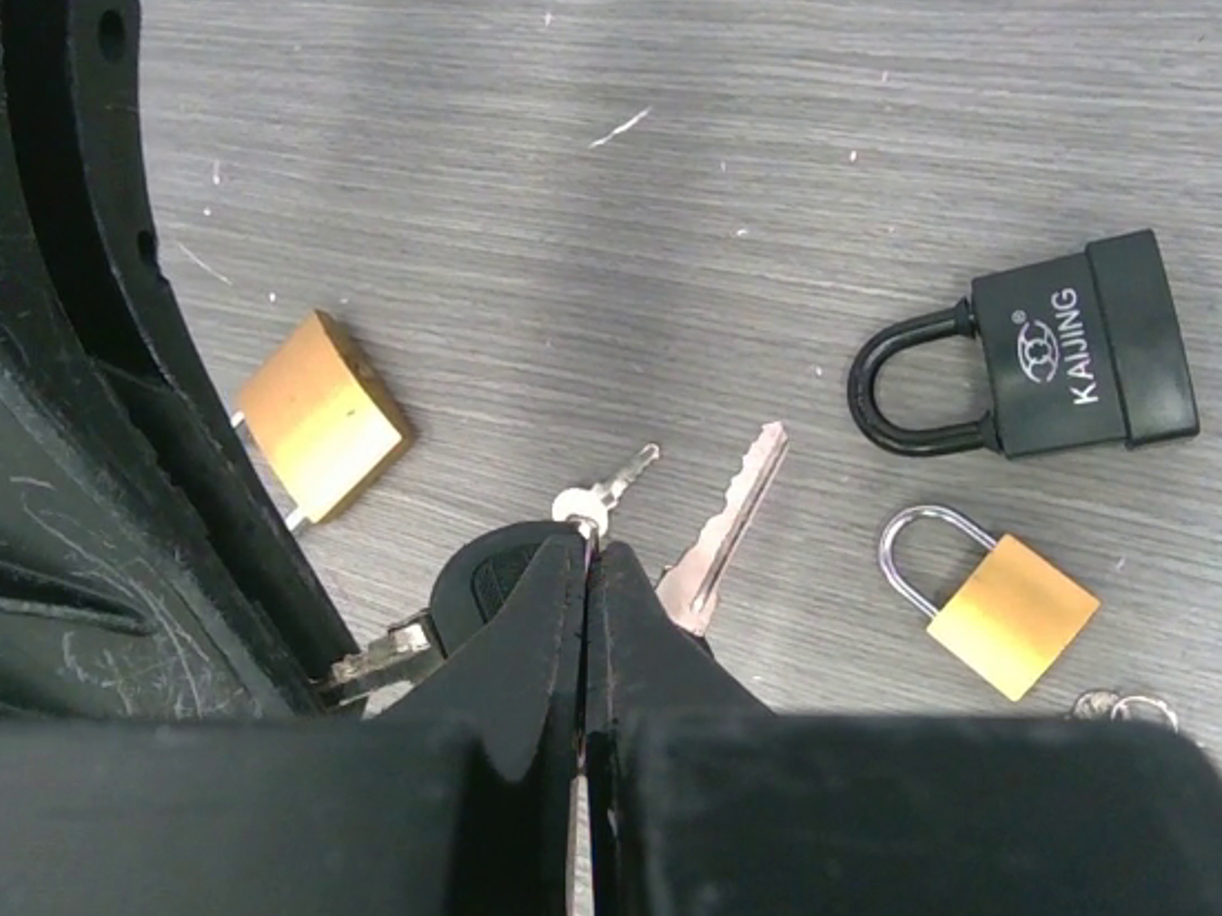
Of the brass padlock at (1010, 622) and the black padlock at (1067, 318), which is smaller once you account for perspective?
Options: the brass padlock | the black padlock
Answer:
the brass padlock
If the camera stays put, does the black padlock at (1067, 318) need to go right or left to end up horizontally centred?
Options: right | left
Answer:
left
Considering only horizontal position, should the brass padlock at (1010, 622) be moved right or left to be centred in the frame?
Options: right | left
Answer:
left
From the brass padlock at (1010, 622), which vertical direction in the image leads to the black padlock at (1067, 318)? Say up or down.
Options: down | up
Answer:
up
